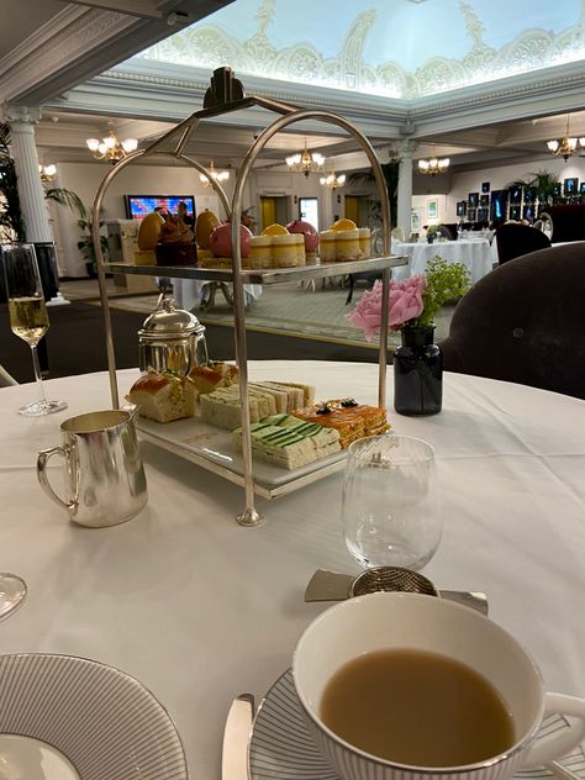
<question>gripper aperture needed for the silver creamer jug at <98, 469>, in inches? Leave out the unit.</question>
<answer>3.7</answer>
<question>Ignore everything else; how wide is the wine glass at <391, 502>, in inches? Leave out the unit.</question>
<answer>2.6</answer>
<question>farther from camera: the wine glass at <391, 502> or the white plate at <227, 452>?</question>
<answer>white plate</answer>
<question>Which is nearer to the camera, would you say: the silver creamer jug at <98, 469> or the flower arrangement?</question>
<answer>silver creamer jug</answer>
